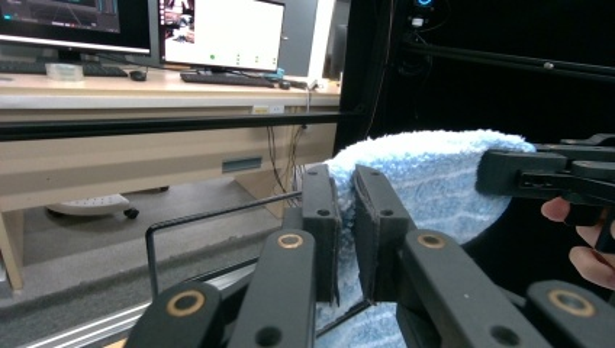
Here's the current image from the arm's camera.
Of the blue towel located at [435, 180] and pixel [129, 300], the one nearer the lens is the blue towel located at [435, 180].
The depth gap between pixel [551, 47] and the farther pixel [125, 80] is 23 cm.
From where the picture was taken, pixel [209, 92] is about 132 cm away.
